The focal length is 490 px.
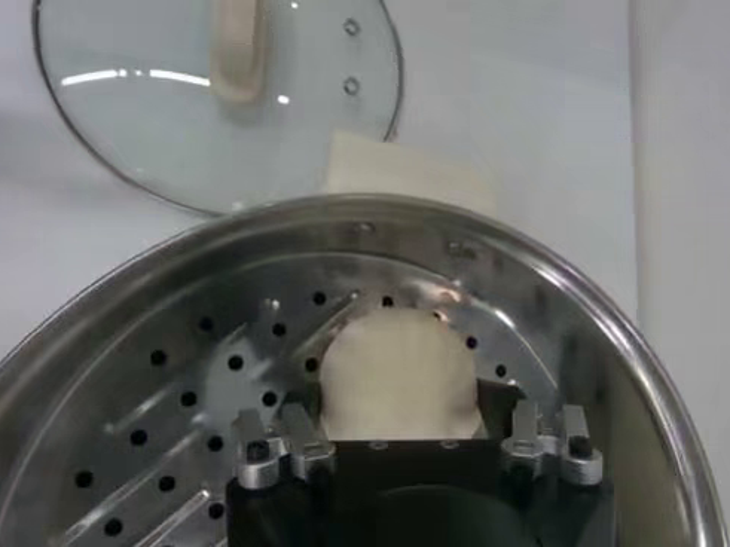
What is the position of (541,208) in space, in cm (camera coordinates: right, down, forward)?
(16.9, -6.2, 46.4)

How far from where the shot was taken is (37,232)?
35.1 centimetres

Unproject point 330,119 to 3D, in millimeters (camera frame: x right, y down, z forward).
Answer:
(-29, -131, 422)

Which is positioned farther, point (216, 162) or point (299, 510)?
point (216, 162)

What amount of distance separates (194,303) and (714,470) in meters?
0.44

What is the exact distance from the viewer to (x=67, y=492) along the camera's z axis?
201mm

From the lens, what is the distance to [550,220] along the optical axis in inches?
18.27

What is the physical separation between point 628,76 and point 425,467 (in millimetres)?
536

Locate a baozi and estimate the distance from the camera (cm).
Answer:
(394, 364), 23.6 cm

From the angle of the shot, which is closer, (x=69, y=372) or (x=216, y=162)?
(x=69, y=372)

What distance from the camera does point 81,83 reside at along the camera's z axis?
376 millimetres

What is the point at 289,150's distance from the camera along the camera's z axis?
1.337ft

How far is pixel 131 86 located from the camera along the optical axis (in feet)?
1.26

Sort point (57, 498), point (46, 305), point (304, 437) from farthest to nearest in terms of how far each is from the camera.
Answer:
point (46, 305)
point (57, 498)
point (304, 437)

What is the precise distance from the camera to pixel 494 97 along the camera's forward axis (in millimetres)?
471

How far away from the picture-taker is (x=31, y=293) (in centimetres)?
34.3

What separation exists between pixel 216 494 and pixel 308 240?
12.9 centimetres

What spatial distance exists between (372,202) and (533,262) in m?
0.09
